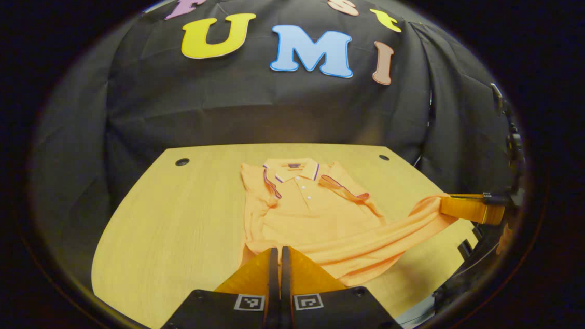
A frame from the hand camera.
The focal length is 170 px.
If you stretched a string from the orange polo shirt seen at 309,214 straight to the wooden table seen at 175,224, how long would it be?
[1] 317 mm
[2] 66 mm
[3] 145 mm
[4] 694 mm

1

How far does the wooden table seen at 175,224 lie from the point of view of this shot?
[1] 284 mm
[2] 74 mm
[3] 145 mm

1

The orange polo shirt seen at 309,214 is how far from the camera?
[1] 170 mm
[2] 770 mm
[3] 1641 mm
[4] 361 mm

4

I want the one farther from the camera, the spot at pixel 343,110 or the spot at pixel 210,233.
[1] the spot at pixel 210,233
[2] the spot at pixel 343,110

2

